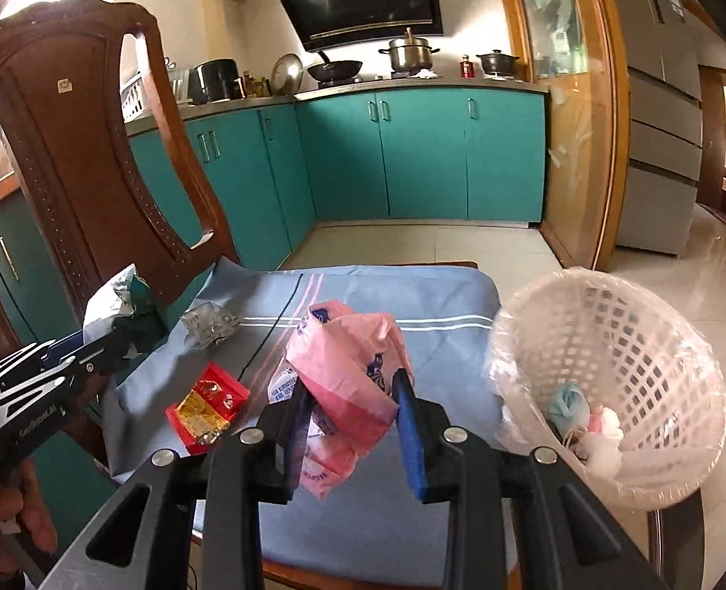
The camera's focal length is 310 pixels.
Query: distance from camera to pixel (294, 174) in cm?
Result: 138.4
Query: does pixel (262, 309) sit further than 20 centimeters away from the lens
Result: Yes
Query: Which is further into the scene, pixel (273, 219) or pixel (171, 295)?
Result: pixel (273, 219)
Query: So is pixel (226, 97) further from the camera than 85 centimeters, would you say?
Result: Yes
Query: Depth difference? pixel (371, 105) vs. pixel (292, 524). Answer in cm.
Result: 108.6
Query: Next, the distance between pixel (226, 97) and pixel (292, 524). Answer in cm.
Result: 151.8
